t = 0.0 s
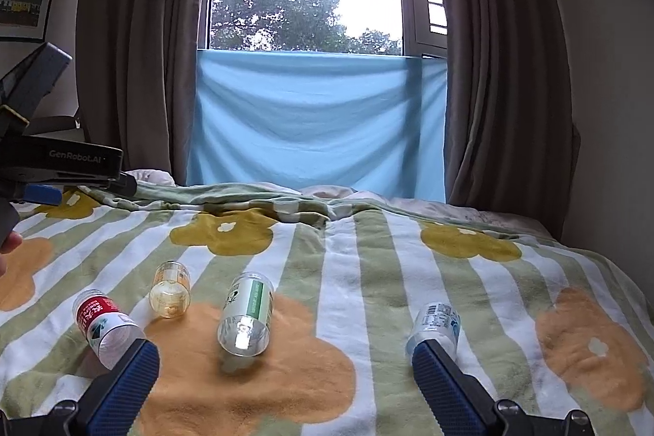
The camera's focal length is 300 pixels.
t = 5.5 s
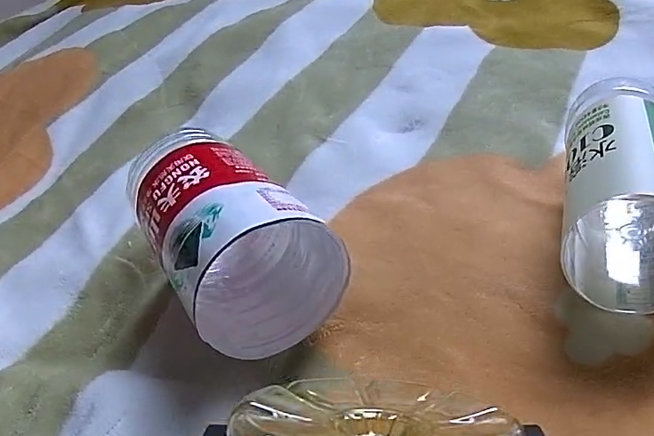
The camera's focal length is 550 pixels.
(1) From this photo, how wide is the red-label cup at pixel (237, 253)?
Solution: 59 mm
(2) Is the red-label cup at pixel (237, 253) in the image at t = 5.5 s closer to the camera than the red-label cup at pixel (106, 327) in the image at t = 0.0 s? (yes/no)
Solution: yes
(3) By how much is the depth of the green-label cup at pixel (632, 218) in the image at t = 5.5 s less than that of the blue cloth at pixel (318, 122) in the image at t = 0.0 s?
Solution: 950 mm
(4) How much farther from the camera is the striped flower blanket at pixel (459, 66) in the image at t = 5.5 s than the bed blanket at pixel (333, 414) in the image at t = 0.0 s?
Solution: 117 mm
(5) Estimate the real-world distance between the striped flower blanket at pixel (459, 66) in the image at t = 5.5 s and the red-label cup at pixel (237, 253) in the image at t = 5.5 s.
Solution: 278 mm
